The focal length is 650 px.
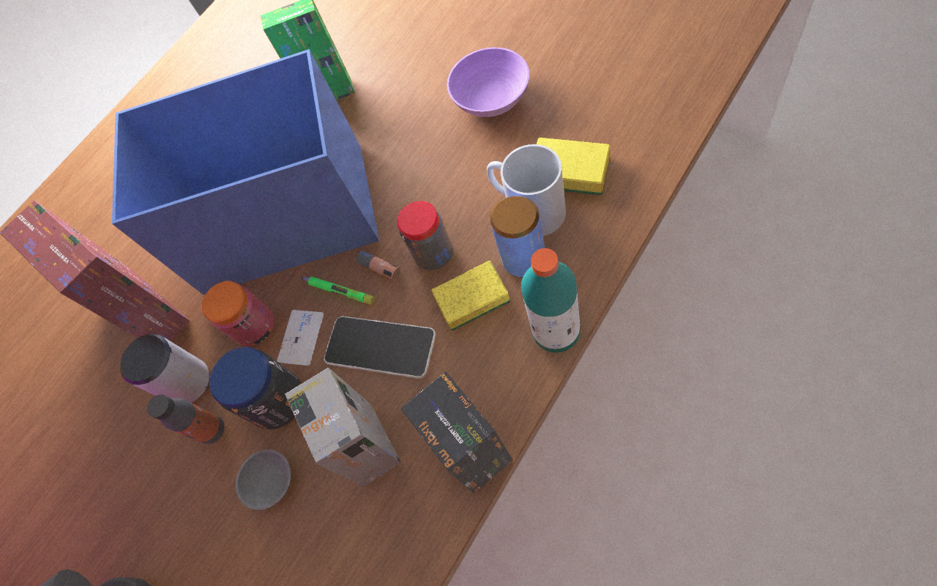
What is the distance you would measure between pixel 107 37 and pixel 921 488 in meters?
2.79

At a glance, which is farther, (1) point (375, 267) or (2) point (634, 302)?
(2) point (634, 302)

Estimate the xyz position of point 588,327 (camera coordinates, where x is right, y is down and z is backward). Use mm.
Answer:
(168, 47, -903)

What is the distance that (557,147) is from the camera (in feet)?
3.29

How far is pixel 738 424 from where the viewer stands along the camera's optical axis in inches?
54.55

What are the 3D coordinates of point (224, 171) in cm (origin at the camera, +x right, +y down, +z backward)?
(-41.1, -20.5, -109.3)

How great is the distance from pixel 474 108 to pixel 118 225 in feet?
1.90

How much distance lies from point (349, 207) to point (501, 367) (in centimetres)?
31.7

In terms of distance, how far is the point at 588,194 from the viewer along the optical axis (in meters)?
0.99

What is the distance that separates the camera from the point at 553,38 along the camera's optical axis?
3.761ft

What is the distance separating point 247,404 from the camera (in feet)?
2.72

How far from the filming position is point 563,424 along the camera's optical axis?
1.46 metres

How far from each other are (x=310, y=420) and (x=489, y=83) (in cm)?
66.9

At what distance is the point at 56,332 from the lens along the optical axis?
1.07 metres

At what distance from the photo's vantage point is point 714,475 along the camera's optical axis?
1352 mm

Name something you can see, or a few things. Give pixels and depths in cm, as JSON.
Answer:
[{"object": "sponge", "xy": [581, 164], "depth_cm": 98.1}, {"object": "box", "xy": [91, 275], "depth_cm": 84.7}]

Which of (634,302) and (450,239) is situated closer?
(450,239)

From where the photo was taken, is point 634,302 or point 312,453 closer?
point 312,453
